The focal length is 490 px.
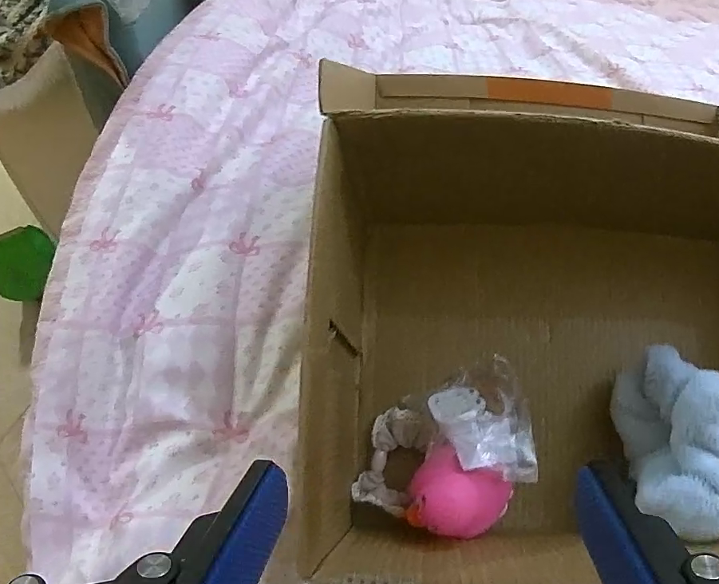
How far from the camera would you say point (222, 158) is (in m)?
0.40

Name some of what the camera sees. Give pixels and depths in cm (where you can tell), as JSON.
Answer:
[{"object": "light blue plush", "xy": [684, 439], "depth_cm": 17.6}, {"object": "pink toy", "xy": [464, 499], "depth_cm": 19.1}, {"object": "clear plastic bag", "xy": [484, 432]}, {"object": "open cardboard box", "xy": [329, 288], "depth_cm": 19.7}, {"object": "beige scrunchie", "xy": [393, 439], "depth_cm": 24.5}]

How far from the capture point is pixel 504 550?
0.19 meters

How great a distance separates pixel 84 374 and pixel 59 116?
20.07 inches

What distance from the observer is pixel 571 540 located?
198mm

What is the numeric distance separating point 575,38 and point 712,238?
419 millimetres

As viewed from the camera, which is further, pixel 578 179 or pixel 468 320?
pixel 468 320

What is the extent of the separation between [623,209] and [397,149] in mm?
134

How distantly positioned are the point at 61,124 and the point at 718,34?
1120 mm

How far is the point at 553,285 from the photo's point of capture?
0.872 feet

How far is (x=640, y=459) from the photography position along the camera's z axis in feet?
0.68

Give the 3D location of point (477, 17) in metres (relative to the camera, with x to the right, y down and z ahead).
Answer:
(0.167, -0.430, 0.663)

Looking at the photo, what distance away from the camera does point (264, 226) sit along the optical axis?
0.36 metres

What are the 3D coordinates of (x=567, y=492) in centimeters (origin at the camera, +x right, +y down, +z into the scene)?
(10.8, 10.5, 22.6)

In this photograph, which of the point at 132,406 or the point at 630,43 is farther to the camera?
the point at 630,43

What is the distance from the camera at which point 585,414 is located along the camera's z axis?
0.24 metres

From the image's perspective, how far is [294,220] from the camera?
360mm

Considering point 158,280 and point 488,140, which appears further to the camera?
point 158,280
